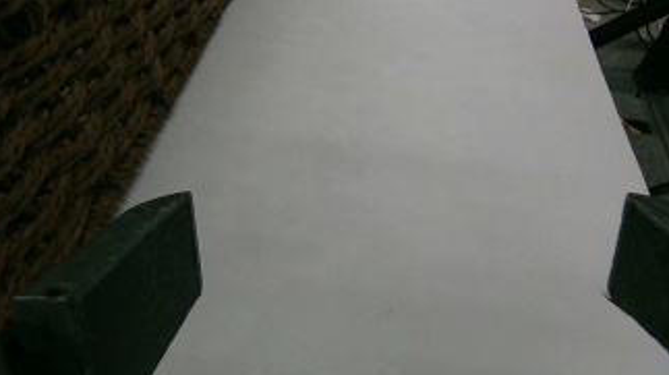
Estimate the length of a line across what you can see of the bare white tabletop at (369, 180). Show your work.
Actual size ≈ 22.4 cm
Edges: (137, 180), (643, 180)
Size in the image = 643 − 137 = 506 px
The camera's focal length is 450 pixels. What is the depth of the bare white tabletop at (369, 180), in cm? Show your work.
Depth = focal length × actual size ÷ size in the image = 450 × 22.4 ÷ 506 = 19.9 cm
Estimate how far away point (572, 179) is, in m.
0.204
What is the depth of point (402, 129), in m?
0.214
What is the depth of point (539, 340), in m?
0.156
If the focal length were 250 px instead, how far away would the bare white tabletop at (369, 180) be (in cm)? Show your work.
Depth = focal length × actual size ÷ size in the image = 250 × 22.4 ÷ 506 = 11.1 cm
